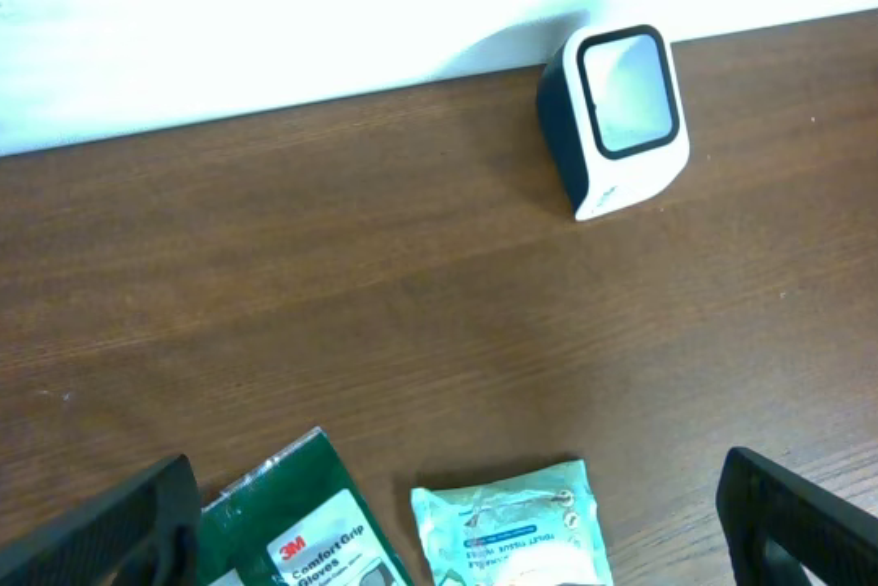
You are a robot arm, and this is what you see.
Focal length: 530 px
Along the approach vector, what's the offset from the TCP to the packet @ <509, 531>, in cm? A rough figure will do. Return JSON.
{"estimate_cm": 17}
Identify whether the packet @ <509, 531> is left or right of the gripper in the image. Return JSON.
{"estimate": "right"}
